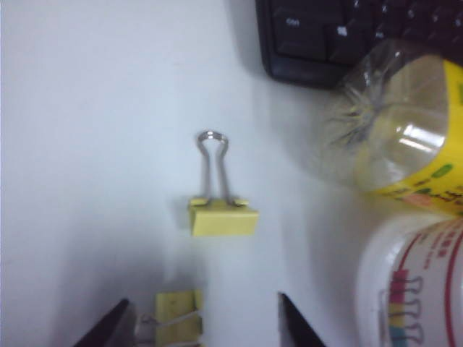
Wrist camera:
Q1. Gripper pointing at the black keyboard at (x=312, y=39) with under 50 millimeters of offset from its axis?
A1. no

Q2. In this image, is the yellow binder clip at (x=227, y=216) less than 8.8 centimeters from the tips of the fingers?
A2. yes

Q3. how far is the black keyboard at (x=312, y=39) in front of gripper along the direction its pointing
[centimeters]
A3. 11.2 centimeters or so.

